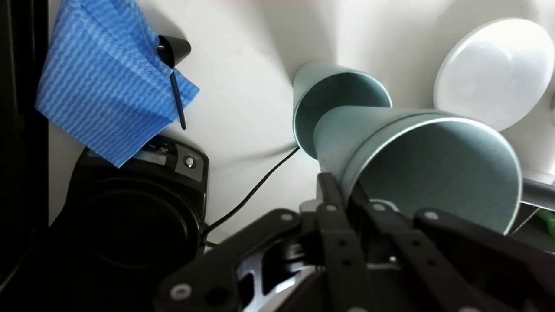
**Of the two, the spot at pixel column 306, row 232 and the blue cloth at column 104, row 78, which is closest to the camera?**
The spot at pixel column 306, row 232

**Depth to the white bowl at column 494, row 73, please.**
39.2cm

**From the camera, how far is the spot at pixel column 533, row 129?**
44.8cm

